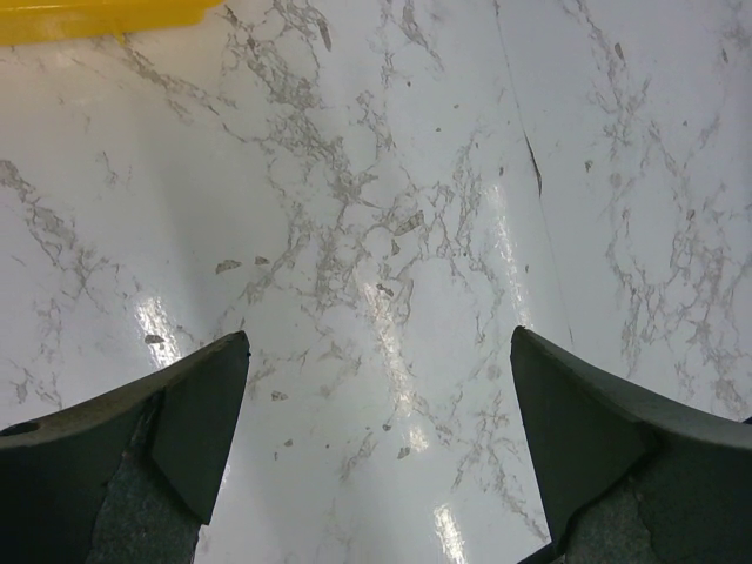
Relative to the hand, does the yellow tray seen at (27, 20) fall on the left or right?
Left.
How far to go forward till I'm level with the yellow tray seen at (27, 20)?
167 mm.
